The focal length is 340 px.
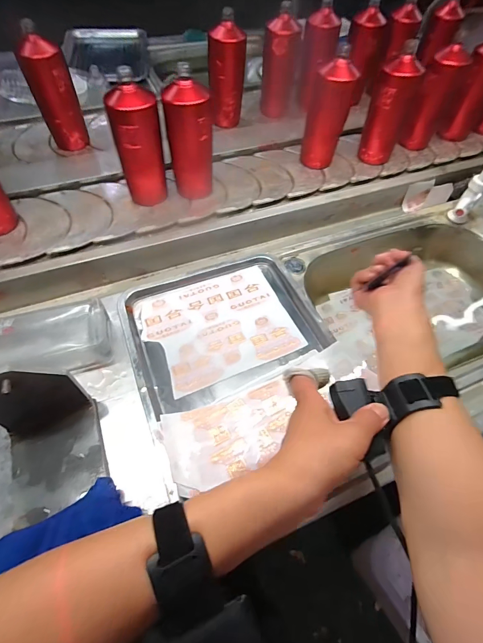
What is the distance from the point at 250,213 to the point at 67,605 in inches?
23.88

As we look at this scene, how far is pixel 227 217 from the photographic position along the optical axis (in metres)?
0.648

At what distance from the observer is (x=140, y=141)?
0.560 meters

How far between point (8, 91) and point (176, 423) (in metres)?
1.104

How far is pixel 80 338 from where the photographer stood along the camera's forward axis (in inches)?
18.55

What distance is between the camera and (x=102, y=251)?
22.89 inches

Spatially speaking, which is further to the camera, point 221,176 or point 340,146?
point 340,146

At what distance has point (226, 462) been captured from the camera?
402 mm

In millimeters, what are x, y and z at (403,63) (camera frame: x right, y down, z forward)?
(307, -489, 636)

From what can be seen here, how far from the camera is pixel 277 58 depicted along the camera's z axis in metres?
0.776

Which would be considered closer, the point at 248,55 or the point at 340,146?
the point at 340,146

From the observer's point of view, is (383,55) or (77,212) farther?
(383,55)

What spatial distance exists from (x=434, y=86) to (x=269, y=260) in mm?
543

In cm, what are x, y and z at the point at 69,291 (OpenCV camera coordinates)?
(-29.9, -5.2, 58.4)

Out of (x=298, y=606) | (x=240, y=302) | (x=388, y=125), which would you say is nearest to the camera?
(x=240, y=302)

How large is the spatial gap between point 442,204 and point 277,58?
1.649ft

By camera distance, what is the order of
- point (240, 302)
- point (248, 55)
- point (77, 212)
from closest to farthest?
point (240, 302) < point (77, 212) < point (248, 55)

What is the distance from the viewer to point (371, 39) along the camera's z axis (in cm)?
80.3

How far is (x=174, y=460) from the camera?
39.3cm

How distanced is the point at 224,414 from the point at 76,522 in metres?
0.196

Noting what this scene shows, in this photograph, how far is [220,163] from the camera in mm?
762

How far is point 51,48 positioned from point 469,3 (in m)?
2.113

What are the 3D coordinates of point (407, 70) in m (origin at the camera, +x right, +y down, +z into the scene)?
(0.315, -0.476, 0.636)
